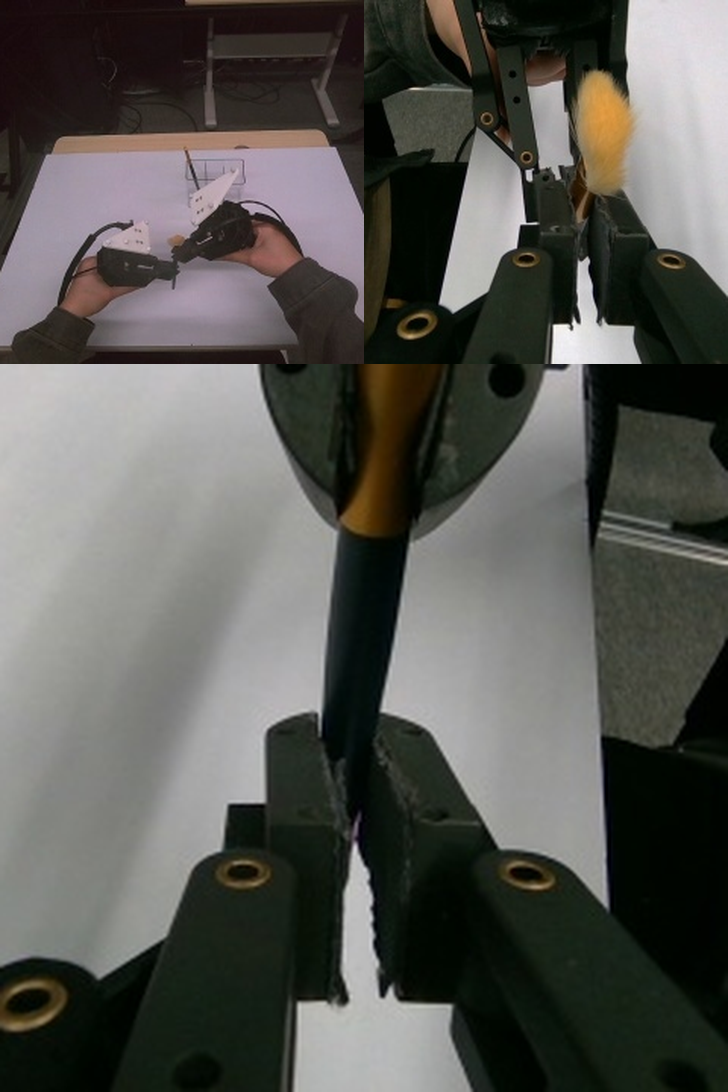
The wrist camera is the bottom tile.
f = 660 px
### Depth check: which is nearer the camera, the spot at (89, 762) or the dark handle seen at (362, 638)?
the dark handle seen at (362, 638)

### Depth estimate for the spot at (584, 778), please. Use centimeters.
24.2 centimeters

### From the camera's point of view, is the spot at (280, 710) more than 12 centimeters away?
yes

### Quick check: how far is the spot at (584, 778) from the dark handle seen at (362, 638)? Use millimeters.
172 millimeters

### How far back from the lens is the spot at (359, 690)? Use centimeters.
9.5 centimeters

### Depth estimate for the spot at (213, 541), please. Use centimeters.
27.5 centimeters

